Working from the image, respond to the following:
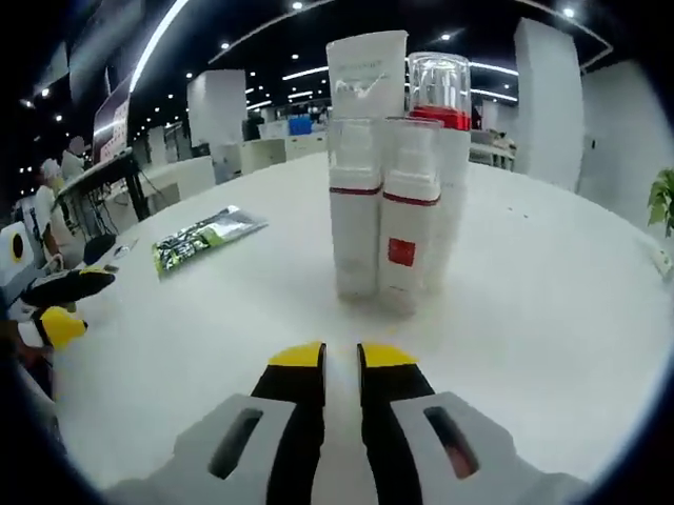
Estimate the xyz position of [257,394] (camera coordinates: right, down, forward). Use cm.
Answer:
(-3.1, 5.4, 6.5)

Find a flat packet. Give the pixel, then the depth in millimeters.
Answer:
(205,238), 257 millimeters

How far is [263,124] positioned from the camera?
3.025 meters

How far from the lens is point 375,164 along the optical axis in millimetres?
108

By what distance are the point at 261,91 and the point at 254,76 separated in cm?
54.0

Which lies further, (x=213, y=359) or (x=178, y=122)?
(x=178, y=122)

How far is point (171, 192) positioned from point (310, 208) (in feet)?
6.410

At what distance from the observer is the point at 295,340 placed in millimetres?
141

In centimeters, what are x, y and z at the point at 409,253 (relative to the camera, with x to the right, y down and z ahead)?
(4.0, 0.3, 12.8)

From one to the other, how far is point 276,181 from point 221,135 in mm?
4647

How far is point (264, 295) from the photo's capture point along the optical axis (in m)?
0.181

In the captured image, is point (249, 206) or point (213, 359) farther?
point (249, 206)

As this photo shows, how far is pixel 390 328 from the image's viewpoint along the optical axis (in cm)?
14.6

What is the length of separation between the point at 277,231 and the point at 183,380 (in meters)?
0.210

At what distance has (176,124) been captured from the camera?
354.7cm

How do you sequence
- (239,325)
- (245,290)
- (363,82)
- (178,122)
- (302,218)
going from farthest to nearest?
1. (178,122)
2. (302,218)
3. (245,290)
4. (239,325)
5. (363,82)

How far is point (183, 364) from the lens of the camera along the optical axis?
0.114 metres

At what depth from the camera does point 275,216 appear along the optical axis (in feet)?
1.059

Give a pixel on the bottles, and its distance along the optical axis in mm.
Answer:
(395, 200), 112 mm
